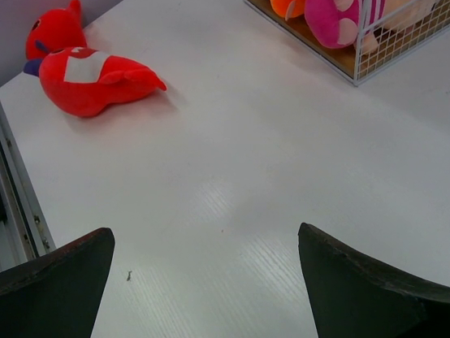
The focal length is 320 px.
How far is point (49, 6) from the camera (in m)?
0.664
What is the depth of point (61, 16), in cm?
55.1
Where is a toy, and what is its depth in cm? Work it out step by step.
Position in the image: (58, 28)
Edges: (28, 35), (80, 22)
Apparent size = sqrt((80 - 28)^2 + (35 - 22)^2) = 54 px
Real size ≈ 9.2 cm
Depth = focal length * real size / apparent size = 320 * 9.2 / 54 = 54.5 cm
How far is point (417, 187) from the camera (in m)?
0.334
